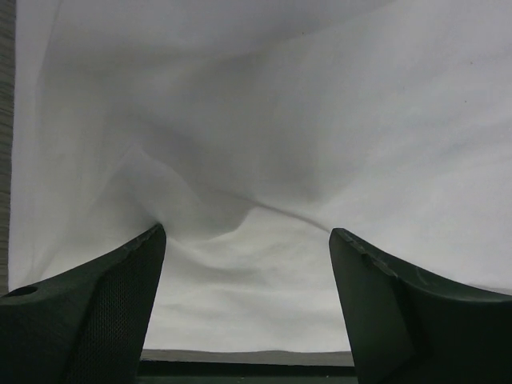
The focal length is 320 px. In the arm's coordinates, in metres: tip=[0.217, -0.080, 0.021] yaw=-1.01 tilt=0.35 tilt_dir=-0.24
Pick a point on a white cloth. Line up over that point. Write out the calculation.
White cloth: at (254, 126)
Going straight down, the gripper lands at: (243, 216)
Gap right in the image ≈ 0.005 m
Gap up in the image ≈ 0.050 m
Image right, in the arm's axes = (cos(yaw), sin(yaw)) = (cos(-1.01), sin(-1.01)) = (0.532, -0.847)
Image up, in the arm's axes = (-sin(yaw), cos(yaw)) = (0.847, 0.532)
Move = gap right × image right + gap up × image up = 0.005 × (0.532, -0.847) + 0.050 × (0.847, 0.532) = (0.045, 0.022) m
Goal = tip + move = (0.217, -0.080) + (0.045, 0.022) = (0.262, -0.058) m
Distance to move = √(0.045² + 0.022²) = 0.050 m
Lined up to begin with (within 0.02 m)? 0.050 ≥ 0.02, so no
